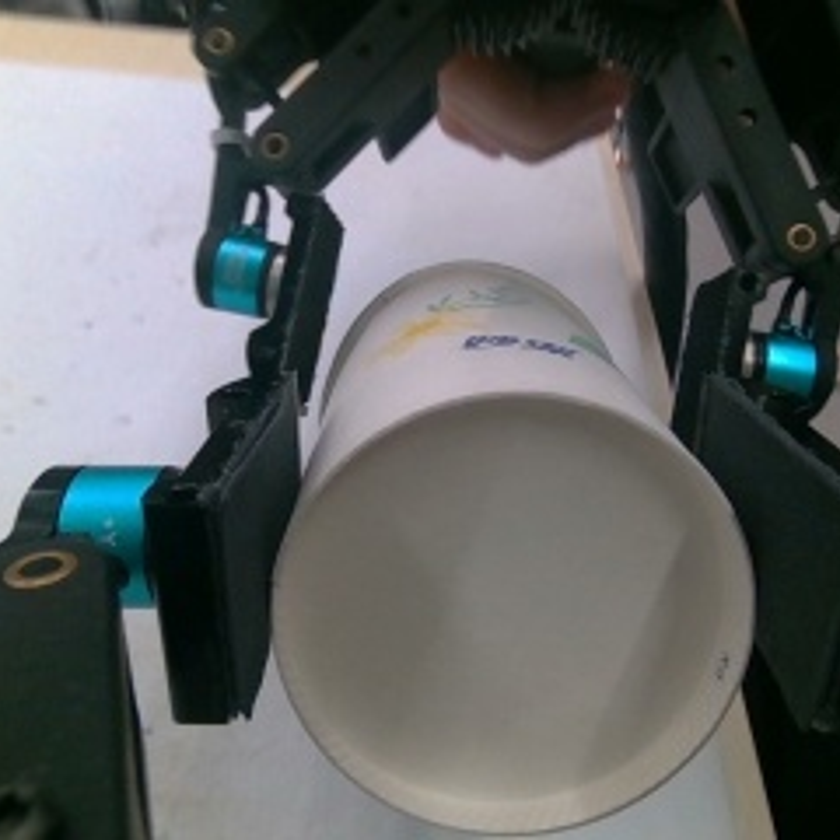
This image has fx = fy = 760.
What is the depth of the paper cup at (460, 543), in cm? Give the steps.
Actual size ≈ 5.2 cm
Edges: (301, 501), (751, 620)
Size in the image = sqrt((751 - 301)^2 + (620 - 501)^2) = 465 px
Depth = focal length * actual size / size in the image = 760 * 5.2 / 465 = 8.5 cm
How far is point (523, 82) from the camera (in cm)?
18.3
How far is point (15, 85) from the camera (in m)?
0.429
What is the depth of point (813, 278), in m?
0.133
